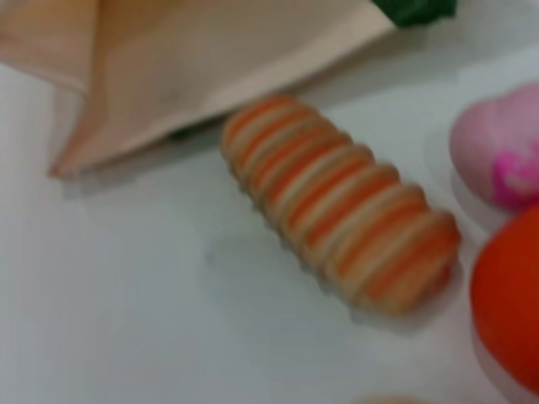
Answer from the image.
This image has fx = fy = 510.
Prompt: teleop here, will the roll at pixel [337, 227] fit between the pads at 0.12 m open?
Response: Yes.

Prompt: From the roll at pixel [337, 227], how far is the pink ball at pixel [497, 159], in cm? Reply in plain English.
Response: The estimated distance from the pink ball at pixel [497, 159] to the roll at pixel [337, 227] is 7.7 cm.

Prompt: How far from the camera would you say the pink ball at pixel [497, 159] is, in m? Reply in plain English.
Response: Relative to the camera, the pink ball at pixel [497, 159] sits at a depth of 0.229 m.

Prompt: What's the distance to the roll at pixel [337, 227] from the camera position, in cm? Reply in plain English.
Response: From the lens, the roll at pixel [337, 227] is about 23.0 cm away.

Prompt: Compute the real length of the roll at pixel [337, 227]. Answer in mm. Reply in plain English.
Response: The longest side of the roll at pixel [337, 227] is approximately 143 mm.

